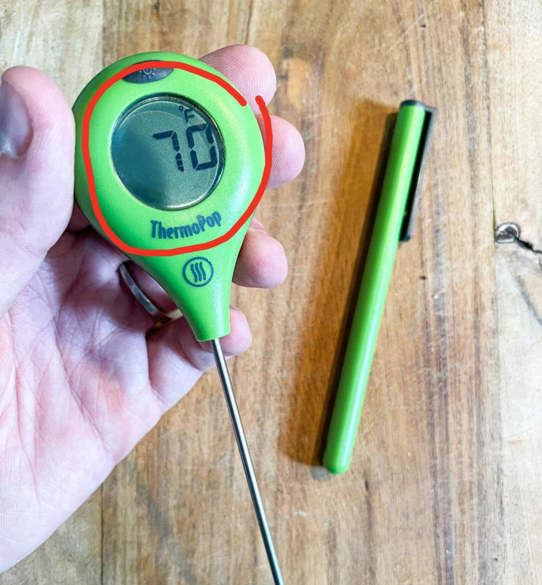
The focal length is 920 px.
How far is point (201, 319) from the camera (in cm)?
23.4
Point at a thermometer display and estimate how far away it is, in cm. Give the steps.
Pixel: (167, 153)
Opposite edges: (130, 107), (205, 197)
Apparent span = sqrt((205 - 130)^2 + (197 - 107)^2) = 117 px
True span: about 2.9 cm
Depth = focal length * true span / apparent span = 920 * 2.9 / 117 = 22.8 cm
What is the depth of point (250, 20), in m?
0.280
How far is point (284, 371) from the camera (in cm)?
27.5
